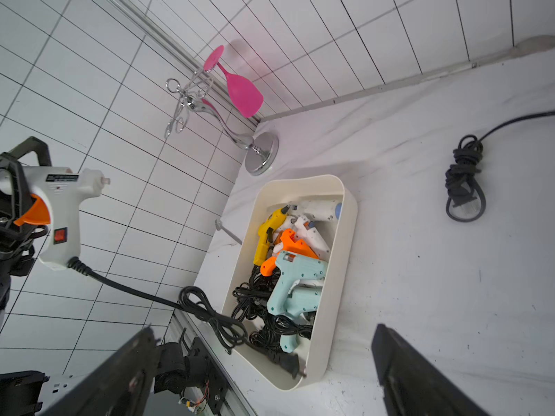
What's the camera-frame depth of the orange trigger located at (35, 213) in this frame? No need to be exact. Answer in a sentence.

The distance between the lens and the orange trigger located at (35, 213) is 10 inches.

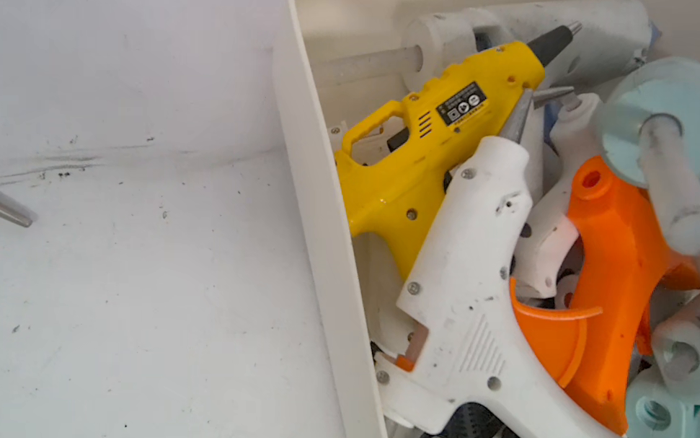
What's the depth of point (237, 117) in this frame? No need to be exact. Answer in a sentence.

The distance between the lens and point (237, 117) is 9 inches.

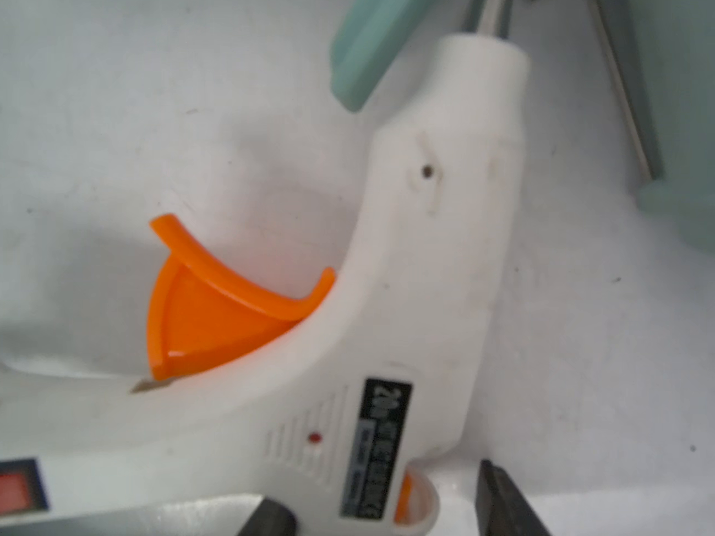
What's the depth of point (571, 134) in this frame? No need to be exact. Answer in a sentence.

The distance between the lens and point (571, 134) is 3 inches.

